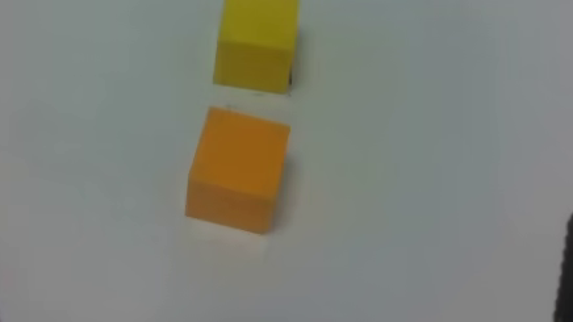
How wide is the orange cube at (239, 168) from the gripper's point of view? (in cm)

4.1 cm

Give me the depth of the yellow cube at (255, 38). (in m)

0.410 m

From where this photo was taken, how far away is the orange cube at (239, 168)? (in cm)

36.6 cm

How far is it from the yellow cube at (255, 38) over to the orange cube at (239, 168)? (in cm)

7.5 cm

